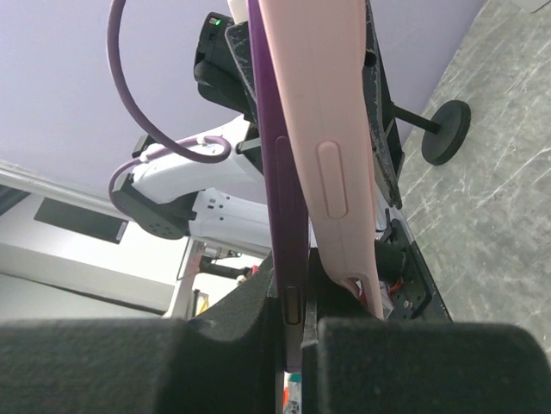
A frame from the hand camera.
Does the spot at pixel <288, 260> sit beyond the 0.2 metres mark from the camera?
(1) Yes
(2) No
2
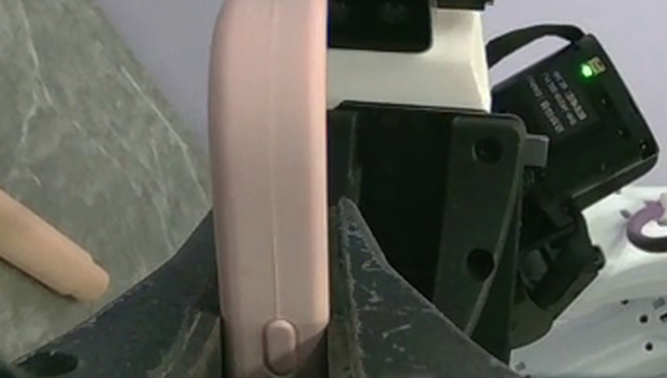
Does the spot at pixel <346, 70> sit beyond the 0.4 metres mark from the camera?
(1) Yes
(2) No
2
